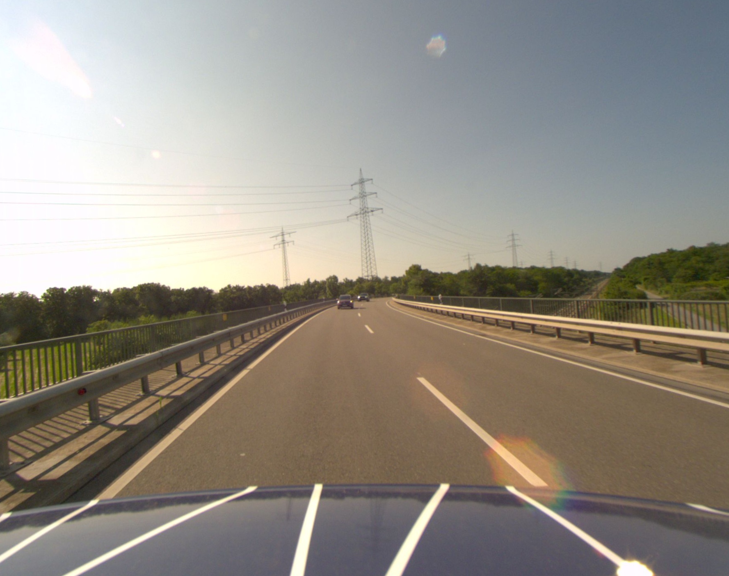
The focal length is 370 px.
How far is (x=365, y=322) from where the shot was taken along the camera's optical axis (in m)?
20.8

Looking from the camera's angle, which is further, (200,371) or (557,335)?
(557,335)

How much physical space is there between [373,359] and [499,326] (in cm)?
811

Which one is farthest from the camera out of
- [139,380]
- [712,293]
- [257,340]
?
[712,293]

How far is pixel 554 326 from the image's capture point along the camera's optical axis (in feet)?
35.0

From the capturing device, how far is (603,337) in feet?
28.7

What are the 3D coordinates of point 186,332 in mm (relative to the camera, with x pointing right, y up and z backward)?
(-4901, -1216, -9621)

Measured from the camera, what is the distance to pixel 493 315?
14352mm

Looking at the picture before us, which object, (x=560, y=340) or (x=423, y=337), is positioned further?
(x=423, y=337)

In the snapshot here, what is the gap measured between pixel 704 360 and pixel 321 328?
13.7 m

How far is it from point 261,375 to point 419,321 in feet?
45.0

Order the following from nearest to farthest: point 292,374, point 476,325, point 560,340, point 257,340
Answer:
1. point 292,374
2. point 560,340
3. point 257,340
4. point 476,325

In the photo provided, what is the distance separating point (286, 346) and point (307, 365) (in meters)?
3.67

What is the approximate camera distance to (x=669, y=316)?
28.5ft

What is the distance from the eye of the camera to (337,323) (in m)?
20.8

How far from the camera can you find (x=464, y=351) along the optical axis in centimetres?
1042

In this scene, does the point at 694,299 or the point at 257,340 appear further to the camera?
the point at 694,299

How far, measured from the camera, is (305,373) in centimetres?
785

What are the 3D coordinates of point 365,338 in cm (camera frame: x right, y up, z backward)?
(-7, -185, -1379)

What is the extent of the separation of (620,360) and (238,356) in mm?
8839

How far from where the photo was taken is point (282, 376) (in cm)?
764

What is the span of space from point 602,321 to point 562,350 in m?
1.70

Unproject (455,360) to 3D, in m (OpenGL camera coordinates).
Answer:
(2.14, -1.79, -9.47)
